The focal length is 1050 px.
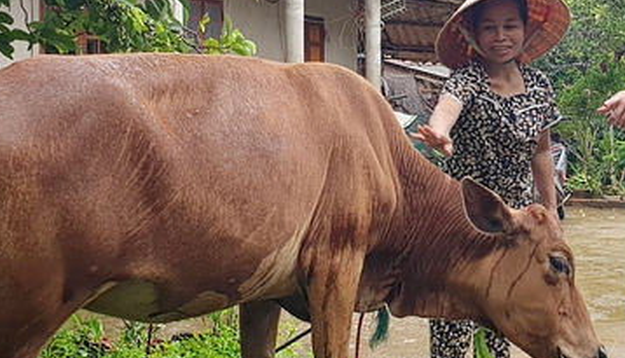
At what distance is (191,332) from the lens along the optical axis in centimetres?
590

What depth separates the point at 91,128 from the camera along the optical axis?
2952 millimetres

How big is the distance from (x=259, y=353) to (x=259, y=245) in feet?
2.57

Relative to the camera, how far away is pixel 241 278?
332cm

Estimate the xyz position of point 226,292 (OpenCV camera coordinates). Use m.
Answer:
(-0.27, 0.36, 3.33)

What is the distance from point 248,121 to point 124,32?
1189 mm

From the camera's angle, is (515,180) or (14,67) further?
(515,180)

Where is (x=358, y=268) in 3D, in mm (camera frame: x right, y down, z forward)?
(160, 307, 3606)

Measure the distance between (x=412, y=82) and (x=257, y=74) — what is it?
12.8 metres

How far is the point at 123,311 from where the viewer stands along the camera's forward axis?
3268mm

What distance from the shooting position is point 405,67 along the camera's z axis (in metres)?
19.0

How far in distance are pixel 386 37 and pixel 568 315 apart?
1410 cm

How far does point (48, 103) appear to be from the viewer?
9.62 feet

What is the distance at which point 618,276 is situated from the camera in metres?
8.99

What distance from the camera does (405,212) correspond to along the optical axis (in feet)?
12.9

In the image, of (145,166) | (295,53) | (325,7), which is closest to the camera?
(145,166)

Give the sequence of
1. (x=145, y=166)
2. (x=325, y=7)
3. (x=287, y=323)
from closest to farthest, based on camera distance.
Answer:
(x=145, y=166) < (x=287, y=323) < (x=325, y=7)

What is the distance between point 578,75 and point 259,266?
14.5 meters

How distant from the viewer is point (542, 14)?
178 inches

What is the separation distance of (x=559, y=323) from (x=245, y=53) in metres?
2.03

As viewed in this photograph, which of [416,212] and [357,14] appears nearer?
[416,212]

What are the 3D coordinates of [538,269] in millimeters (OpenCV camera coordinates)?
(833, 335, 3827)

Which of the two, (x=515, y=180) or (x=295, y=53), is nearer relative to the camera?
(x=515, y=180)
